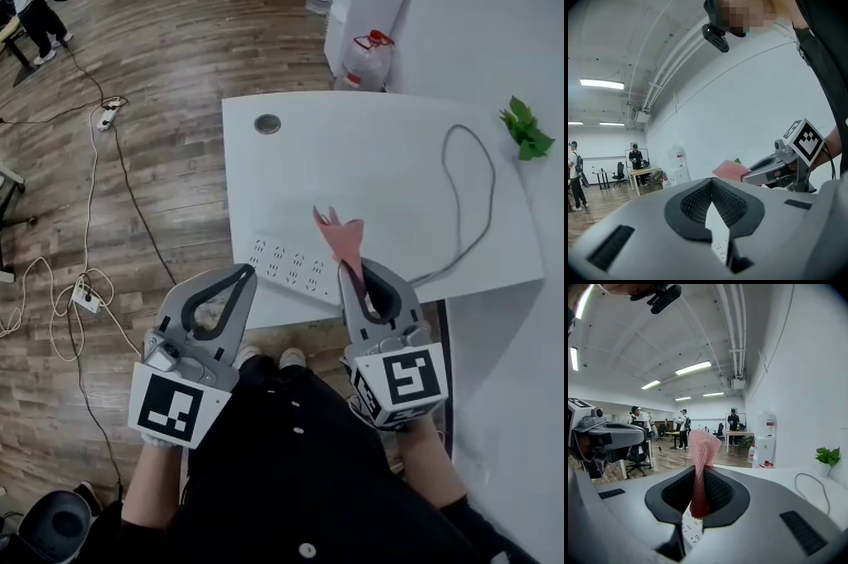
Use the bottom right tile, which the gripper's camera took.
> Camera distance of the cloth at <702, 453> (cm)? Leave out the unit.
10.6
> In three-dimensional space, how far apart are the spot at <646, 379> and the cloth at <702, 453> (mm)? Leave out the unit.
5309
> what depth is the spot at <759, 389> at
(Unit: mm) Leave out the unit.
2068
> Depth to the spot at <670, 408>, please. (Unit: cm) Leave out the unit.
603.6
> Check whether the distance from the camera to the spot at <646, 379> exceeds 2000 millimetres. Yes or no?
yes
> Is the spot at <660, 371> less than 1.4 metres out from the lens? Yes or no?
no
